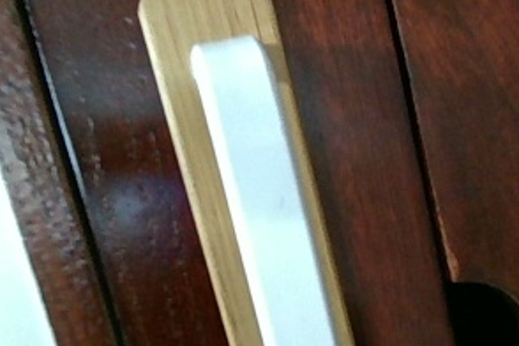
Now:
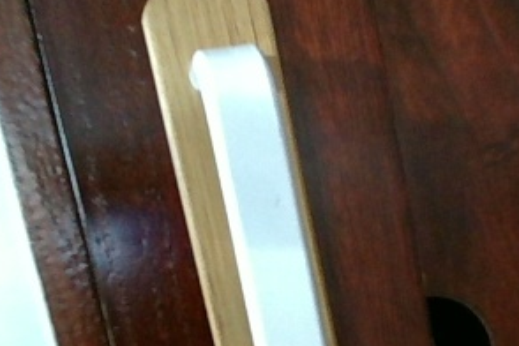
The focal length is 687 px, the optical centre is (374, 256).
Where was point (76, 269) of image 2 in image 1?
[74, 266]
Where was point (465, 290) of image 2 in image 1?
[502, 274]
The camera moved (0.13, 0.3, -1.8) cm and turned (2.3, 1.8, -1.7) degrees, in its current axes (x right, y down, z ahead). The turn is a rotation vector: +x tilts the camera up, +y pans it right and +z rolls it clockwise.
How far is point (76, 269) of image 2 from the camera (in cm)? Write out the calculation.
Same point in image 1: (74, 266)
Lens distortion: small
Without the rotation = (74, 266) rotated by (-2.3, -1.8, 1.7) degrees = (47, 285)
Disparity in x = 47 - 76 = -29 px
Pixels from centre = 47 - 374 = -327 px
Depth = (focal length × move right - pixels from centre × move ahead) / disparity = (687 × 0.13 - (-327) × (-1.8)) / (-29) = (89.31 - 588.6) / (-29) = -499.29 / (-29) = 17.2 cm
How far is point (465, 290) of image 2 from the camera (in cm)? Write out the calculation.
Same point in image 1: (502, 274)
Lens distortion: small
Without the rotation = (502, 274) rotated by (-2.3, -1.8, 1.7) degrees = (479, 305)
Disparity in y = 305 - 290 = 15 px
Pixels from centre = 305 - 256 = 49 px
Depth = (focal length × move down - pixels from centre × move ahead) / disparity = (687 × 0.3 - 49 × (-1.8)) / 15 = (206.1 - (-88.2)) / 15 = 294.3 / 15 = 19.6 cm
